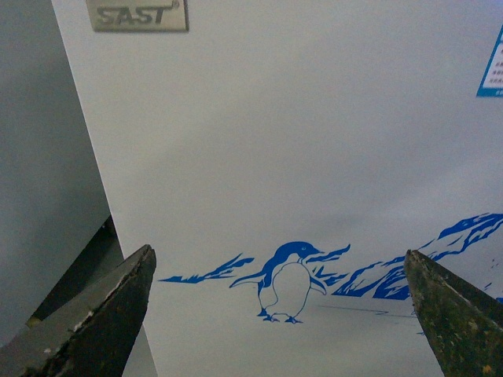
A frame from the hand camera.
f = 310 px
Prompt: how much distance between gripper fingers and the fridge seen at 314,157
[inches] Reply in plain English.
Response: The straight-line distance between the gripper tips and the fridge seen at 314,157 is 6.7 inches.

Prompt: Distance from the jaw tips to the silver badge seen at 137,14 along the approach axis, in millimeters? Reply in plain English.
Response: For the fingertips to be even with the silver badge seen at 137,14, the arm must advance 169 millimeters.

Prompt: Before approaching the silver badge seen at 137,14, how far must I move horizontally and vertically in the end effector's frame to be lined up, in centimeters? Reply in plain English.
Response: The alignment correction needed for the silver badge seen at 137,14 in the gripper frame is 8.7 centimeters left and 6.9 centimeters up.

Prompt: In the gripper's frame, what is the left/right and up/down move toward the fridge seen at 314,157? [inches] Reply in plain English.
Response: In the tool frame, pointing the fingers straight at the fridge seen at 314,157 calls for a shift of 1.7 inches right and 1.4 inches down.

